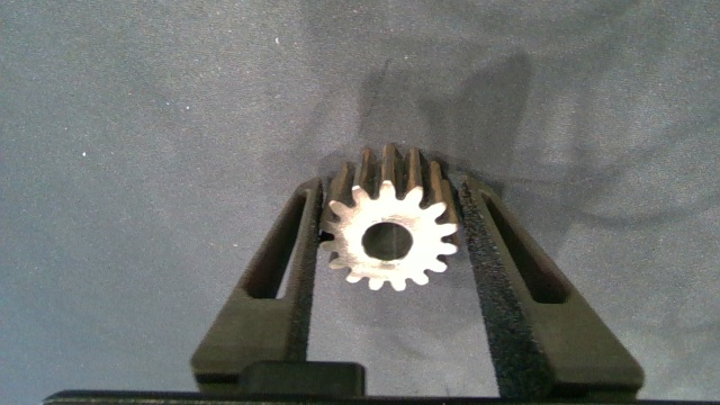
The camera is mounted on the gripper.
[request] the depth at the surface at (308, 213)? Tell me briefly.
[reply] Looks like 4.2 inches.
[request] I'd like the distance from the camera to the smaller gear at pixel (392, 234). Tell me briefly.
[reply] The camera is 4.8 inches from the smaller gear at pixel (392, 234).
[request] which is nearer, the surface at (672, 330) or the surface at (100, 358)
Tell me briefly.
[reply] The closer one is the surface at (672, 330).
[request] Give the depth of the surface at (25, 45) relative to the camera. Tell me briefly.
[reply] Somewhere near 4.3 inches.
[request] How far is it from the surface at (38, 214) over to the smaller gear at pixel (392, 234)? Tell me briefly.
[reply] ~5.6 inches
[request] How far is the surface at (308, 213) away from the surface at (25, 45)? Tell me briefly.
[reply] About 3.9 inches.
